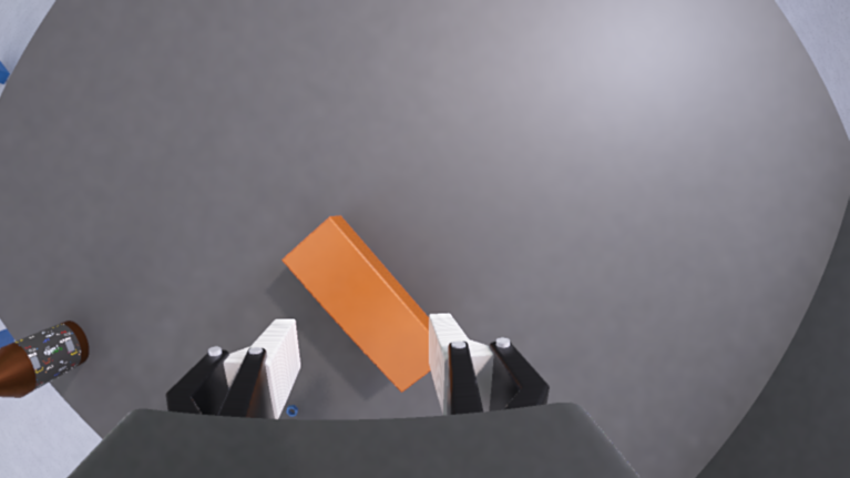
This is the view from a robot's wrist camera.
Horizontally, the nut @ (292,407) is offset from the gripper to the left.
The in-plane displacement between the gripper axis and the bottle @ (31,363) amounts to 0.315 meters to the left and 0.074 meters down.
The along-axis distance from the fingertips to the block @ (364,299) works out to 0.097 meters.
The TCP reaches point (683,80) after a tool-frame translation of 0.323 meters to the right, 0.195 meters up and 0.169 meters forward.
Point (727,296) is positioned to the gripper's right.
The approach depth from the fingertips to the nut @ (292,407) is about 0.149 meters.
